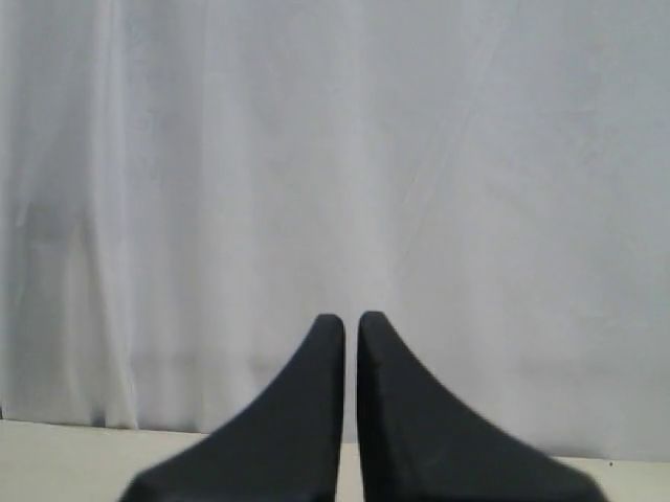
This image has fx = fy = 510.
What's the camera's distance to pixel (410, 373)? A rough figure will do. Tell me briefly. It's roughly 0.09 m from the lens.
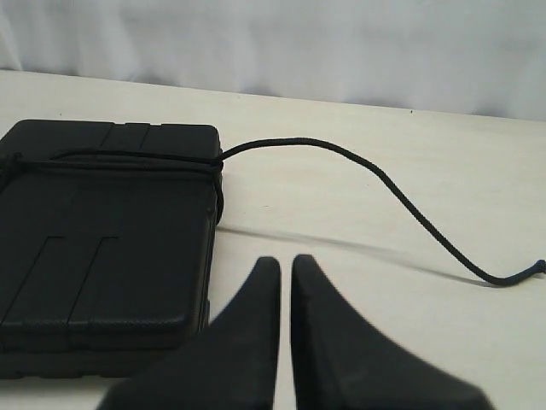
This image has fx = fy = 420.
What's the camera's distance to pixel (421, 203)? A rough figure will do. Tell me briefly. It's roughly 0.48 m from the lens.
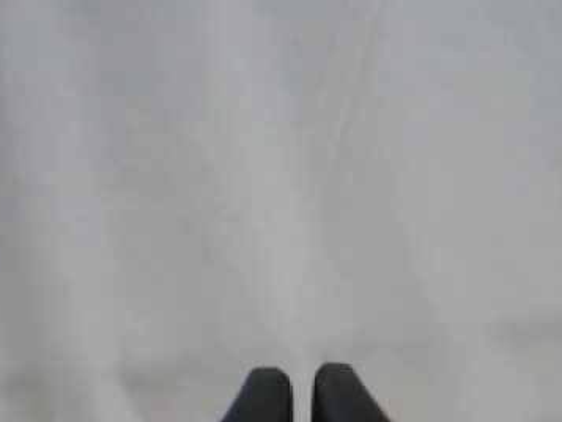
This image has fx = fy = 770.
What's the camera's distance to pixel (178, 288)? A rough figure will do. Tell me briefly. It's roughly 0.78 m from the lens.
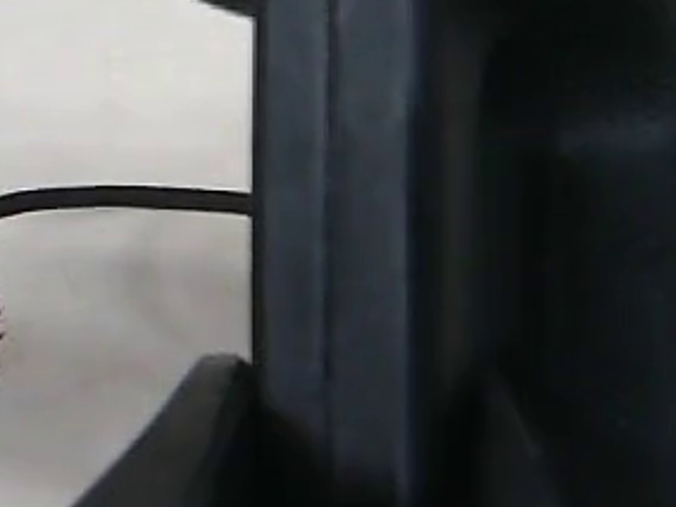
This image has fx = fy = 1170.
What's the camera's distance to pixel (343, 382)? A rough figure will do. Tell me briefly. It's roughly 0.10 m from the lens.
